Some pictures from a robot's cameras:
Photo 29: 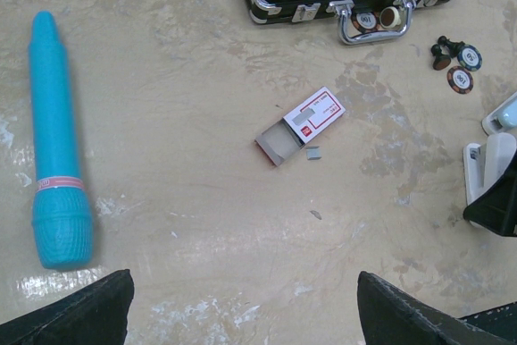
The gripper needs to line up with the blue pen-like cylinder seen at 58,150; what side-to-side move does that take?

16.2 cm left.

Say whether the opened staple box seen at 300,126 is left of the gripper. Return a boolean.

False

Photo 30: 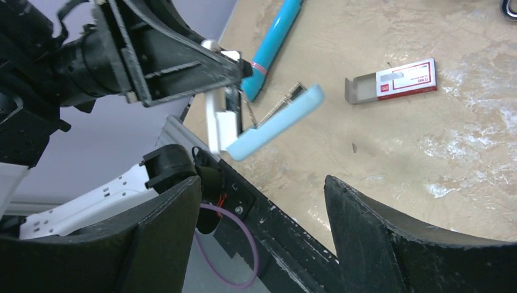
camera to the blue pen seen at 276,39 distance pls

48.0 cm.

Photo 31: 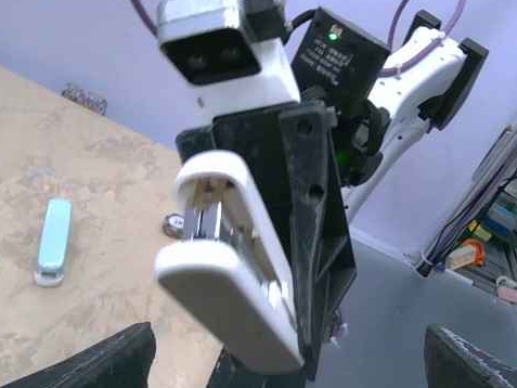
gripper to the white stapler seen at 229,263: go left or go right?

Left.

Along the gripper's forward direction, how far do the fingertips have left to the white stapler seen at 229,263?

1.5 cm.

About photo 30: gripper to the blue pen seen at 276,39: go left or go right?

Right.

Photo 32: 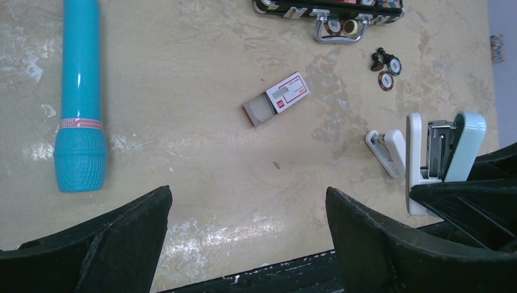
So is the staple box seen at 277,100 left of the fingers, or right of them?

Right.

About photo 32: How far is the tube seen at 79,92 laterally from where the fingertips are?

17.0 cm left.

